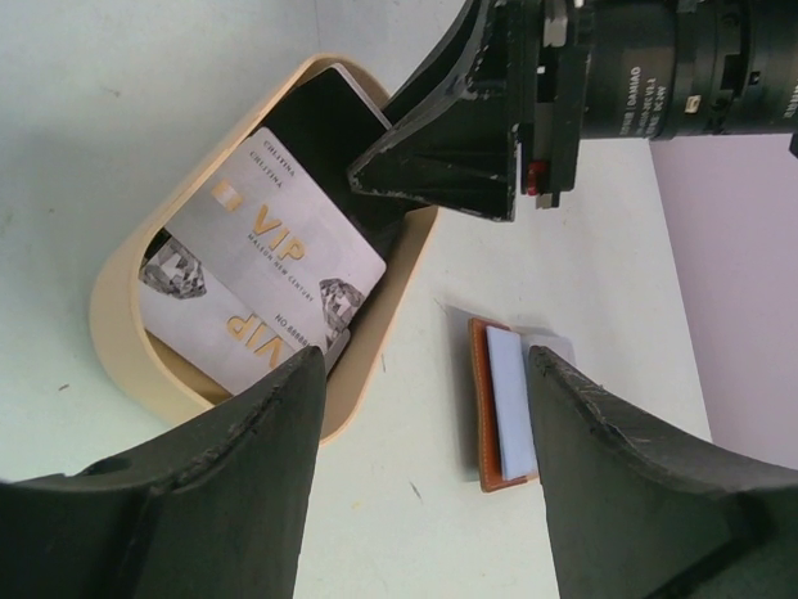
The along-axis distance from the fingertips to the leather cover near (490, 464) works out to 0.048 meters.
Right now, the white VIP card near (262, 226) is 0.109 meters from the gripper tips.
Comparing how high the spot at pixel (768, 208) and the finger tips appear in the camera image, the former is higher.
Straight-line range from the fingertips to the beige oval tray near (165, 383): 0.083 meters.
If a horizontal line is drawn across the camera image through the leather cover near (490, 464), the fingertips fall above it.
